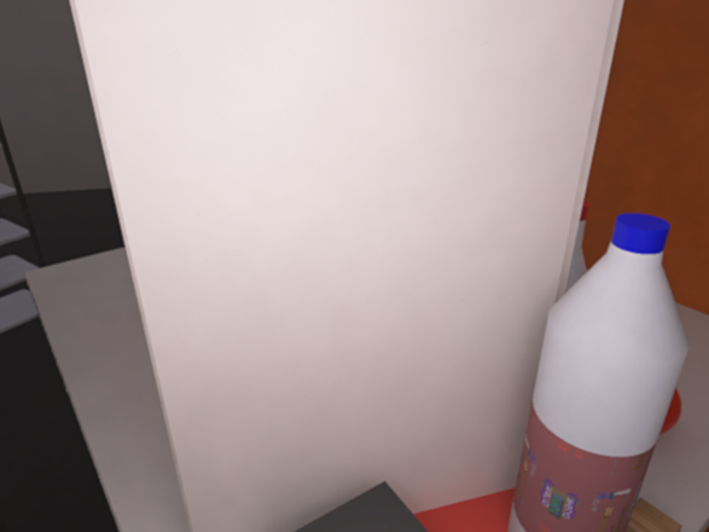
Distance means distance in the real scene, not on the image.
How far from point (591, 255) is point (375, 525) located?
28.07 inches

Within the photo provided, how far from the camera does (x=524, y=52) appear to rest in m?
0.321

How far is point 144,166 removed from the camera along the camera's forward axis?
287 mm

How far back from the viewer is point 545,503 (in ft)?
1.317

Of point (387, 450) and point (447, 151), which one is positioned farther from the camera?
point (387, 450)

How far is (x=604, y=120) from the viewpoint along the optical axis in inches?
33.24

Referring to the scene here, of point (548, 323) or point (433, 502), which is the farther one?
point (433, 502)

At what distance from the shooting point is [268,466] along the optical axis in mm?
413

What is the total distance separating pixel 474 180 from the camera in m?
0.351

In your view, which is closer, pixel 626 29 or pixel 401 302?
pixel 401 302

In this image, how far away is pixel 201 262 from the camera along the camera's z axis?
321mm

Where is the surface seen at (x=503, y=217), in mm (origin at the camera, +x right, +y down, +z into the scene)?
(107, -36, 370)

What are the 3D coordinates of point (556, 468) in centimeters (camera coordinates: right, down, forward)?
(14.9, 15.0, 38.2)

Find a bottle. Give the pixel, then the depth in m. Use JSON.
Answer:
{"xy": [599, 397], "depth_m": 0.339}

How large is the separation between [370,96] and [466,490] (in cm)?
38.6

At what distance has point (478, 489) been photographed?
503 mm

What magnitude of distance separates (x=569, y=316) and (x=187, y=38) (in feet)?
0.956

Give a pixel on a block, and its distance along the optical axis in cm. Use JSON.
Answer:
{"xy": [650, 530], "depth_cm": 43.9}

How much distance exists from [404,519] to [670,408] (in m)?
0.331
